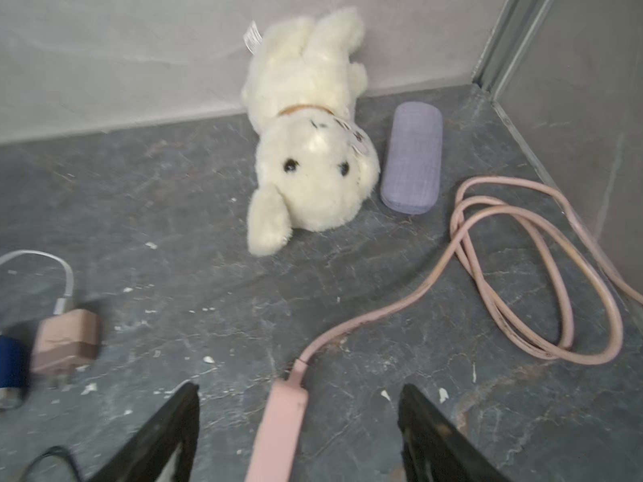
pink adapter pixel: x=66, y=346
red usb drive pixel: Red usb drive not visible.
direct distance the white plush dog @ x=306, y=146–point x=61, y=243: 33 cm.
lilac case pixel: x=413, y=159
